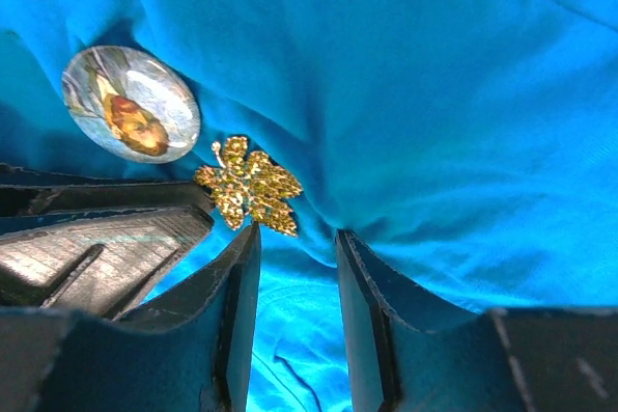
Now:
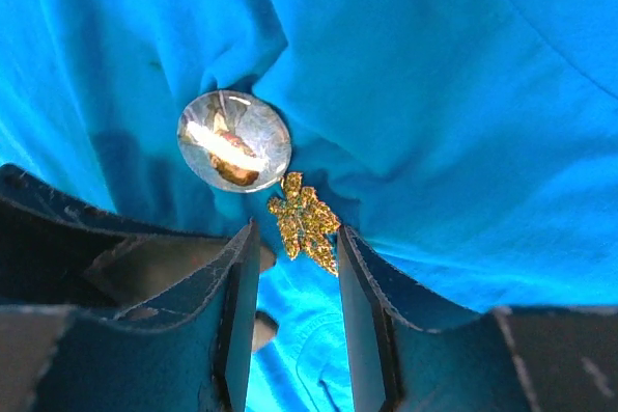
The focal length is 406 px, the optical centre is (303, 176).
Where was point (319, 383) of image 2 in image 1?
[276, 359]
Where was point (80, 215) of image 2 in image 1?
moved
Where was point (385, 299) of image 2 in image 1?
on the gripper
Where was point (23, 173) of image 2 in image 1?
out of view
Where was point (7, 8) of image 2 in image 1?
out of view
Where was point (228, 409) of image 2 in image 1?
on the gripper
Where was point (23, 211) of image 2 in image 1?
out of view
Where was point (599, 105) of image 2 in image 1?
out of view
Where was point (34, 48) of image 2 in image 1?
out of view
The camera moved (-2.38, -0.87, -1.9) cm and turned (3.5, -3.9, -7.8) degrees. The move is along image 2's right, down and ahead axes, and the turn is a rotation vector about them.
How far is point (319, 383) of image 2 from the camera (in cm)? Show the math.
Same point in image 1: (276, 359)
Lens distortion: small
Without the rotation = (276, 359) rotated by (-3.5, 3.9, 7.8) degrees = (276, 385)
Parallax in x = 276 - 319 = -43 px
Pixels from centre = 276 - 303 = -27 px
Depth = (focal length * move right - pixels from centre * move ahead) / parallax = (406 * (-2.38) - (-27) * (-1.9)) / (-43) = (-966.28 - 51.3) / (-43) = -1017.58 / (-43) = 23.7 cm
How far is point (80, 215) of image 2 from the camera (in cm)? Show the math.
Same point in image 1: it moved, so can't triangulate
Depth ≈ 17.2 cm
